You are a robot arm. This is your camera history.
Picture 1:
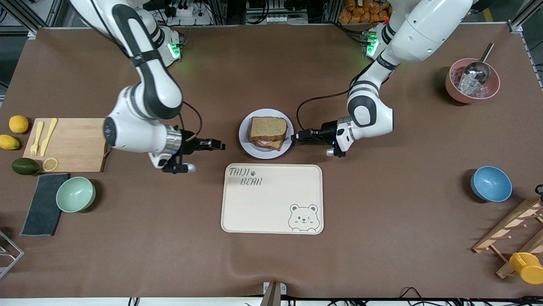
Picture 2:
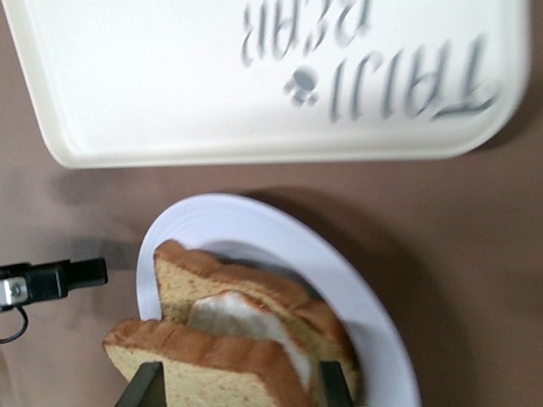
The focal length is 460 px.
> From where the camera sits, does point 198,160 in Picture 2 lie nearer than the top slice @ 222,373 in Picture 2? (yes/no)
No.
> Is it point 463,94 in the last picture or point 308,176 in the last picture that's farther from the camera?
point 308,176 in the last picture
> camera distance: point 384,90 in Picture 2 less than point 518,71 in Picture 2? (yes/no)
No.
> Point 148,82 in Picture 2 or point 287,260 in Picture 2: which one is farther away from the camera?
point 148,82 in Picture 2
